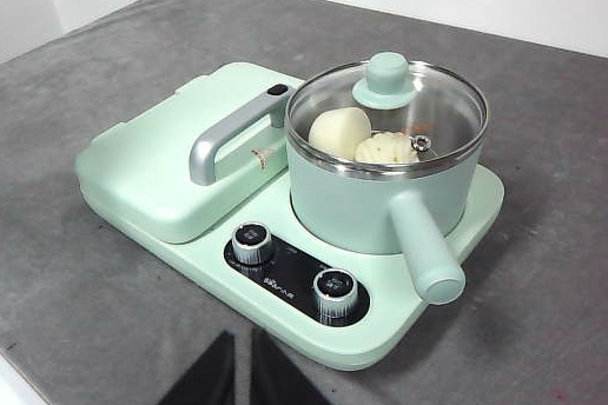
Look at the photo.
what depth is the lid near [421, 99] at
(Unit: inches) 17.4 inches
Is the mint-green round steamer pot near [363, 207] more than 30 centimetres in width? nope
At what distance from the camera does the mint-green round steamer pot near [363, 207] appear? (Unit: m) 0.403 metres
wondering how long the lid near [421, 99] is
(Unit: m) 0.155 metres
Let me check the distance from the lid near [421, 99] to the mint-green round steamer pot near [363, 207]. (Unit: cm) 11.4 centimetres
